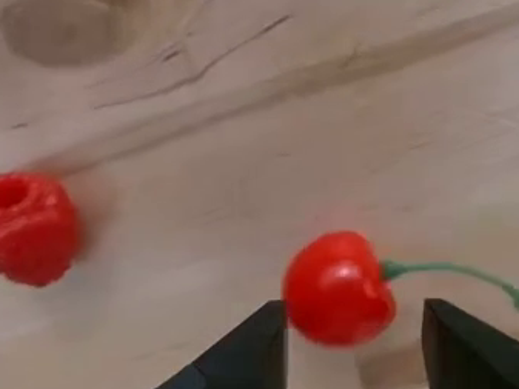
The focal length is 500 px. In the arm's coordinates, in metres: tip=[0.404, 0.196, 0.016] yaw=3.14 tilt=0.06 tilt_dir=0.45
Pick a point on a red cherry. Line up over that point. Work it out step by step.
Red cherry: at (338, 289)
Spot straight below the gripper: (362, 307)
Error right in the image ≈ -0.006 m
Error up in the image ≈ 0.004 m
Image right, in the arm's axes = (cos(yaw), sin(yaw)) = (cos(3.14), sin(3.14)) = (-1.000, 0.002)
Image up, in the arm's axes = (-sin(yaw), cos(yaw)) = (-0.002, -1.000)
Move = error right * image right + error up * image up = -0.006 * (-1.000, 0.002) + 0.004 * (-0.002, -1.000) = (0.006, -0.004) m
Target = tip + move = (0.404, 0.196) + (0.006, -0.004) = (0.410, 0.192) m
Length of the move = sqrt(0.006^2 + (-0.004)^2) = 0.007 m
Lined up to begin with (within 0.02 m)? 0.007 < 0.02, so yes
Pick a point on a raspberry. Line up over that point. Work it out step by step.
Raspberry: at (19, 226)
Spot straight below the gripper: (362, 307)
Error right in the image ≈ -0.073 m
Error up in the image ≈ 0.021 m
Image right, in the arm's axes = (cos(yaw), sin(yaw)) = (cos(3.14), sin(3.14)) = (-1.000, 0.002)
Image up, in the arm's axes = (-sin(yaw), cos(yaw)) = (-0.002, -1.000)
Move = error right * image right + error up * image up = -0.073 * (-1.000, 0.002) + 0.021 * (-0.002, -1.000) = (0.073, -0.021) m
Target = tip + move = (0.404, 0.196) + (0.073, -0.021) = (0.477, 0.175) m
Length of the move = sqrt(0.073^2 + (-0.021)^2) = 0.076 m
Lined up to begin with (within 0.02 m)? 0.076 >= 0.02, so no
